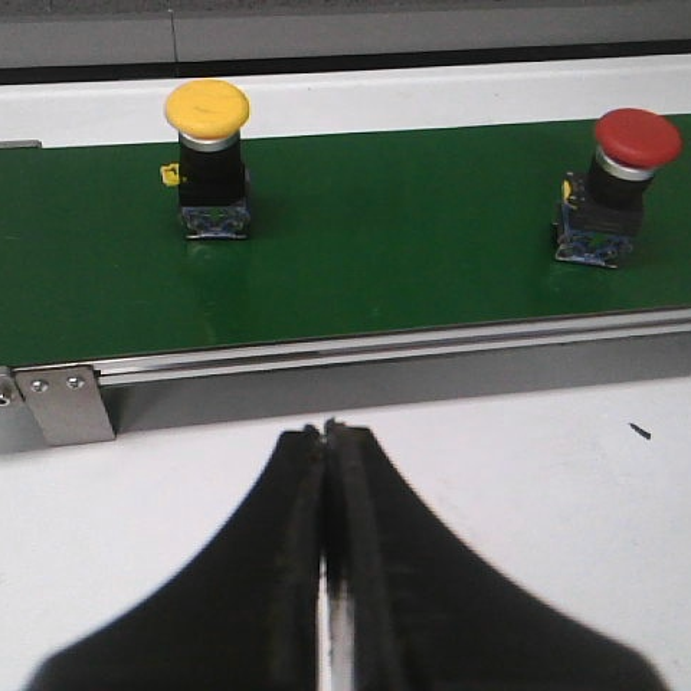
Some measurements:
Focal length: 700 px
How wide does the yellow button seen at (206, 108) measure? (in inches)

1.5

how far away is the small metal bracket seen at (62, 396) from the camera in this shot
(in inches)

13.1

